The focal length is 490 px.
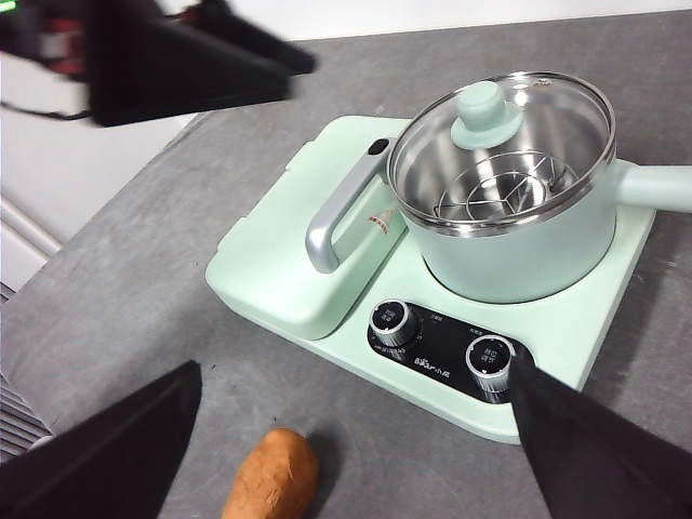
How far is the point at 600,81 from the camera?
568 mm

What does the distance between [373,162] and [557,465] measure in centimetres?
34.7

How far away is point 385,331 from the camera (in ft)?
1.21

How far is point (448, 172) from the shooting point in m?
0.37

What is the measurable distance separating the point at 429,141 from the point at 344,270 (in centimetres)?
12.6

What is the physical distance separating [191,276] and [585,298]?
483mm

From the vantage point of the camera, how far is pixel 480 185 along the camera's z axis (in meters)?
0.36

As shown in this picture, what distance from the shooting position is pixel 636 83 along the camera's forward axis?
1.772ft

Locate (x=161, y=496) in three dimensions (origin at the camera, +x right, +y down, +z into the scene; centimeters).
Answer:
(-4.1, 5.0, 10.3)

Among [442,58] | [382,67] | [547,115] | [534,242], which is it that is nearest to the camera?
[534,242]

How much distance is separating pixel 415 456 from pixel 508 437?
0.09 meters

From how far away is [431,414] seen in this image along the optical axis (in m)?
0.39

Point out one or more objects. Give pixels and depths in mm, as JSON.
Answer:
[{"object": "control dials", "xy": [391, 321], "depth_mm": 372}]

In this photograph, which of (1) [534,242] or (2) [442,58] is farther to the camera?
(2) [442,58]

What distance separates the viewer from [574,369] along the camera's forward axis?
0.32m

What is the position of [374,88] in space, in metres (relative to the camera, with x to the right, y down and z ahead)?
(0.031, -0.269, 0.773)

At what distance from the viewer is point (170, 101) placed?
21.9cm

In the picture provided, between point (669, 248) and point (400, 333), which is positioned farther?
point (669, 248)
